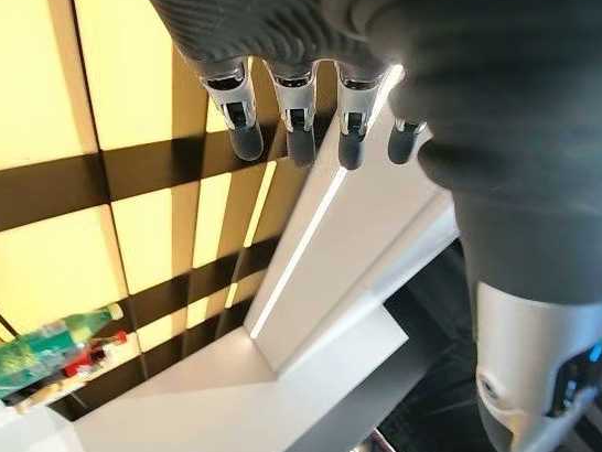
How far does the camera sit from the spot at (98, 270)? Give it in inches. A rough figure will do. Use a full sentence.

Relative to the camera, the spot at (98, 270) sits at a depth of 32 inches.

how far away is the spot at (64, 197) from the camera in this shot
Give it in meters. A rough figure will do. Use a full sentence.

From the lens, the spot at (64, 197) is about 0.58 meters away.

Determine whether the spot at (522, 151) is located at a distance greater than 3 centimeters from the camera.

Yes

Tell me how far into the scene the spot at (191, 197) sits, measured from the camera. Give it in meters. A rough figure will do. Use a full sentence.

The spot at (191, 197) has a depth from the camera of 0.76 meters.

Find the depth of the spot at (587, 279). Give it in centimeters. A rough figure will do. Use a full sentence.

From the viewpoint of this photo, the spot at (587, 279) is 7 centimeters away.

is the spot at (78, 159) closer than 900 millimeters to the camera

Yes

